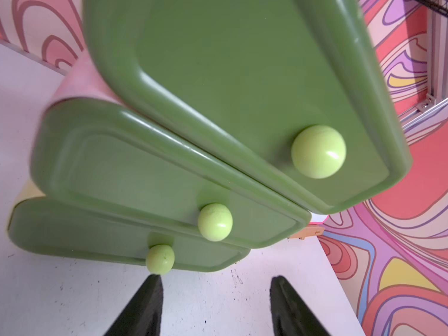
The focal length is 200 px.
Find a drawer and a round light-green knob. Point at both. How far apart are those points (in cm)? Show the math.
Drawer: at (111, 164), depth ≈ 9.2 cm
Round light-green knob: at (318, 146), depth ≈ 9.0 cm
Difference in the image plane ≈ 9.5 cm
Depth difference = 9.2 - 9.0 = 0.2 cm
Total distance = sqrt(difference in the image plane^2 + depth difference^2) = sqrt(9.5^2 + 0.2^2) = 9.5 cm
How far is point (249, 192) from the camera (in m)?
0.129
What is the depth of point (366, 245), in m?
0.575
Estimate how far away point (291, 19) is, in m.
0.060
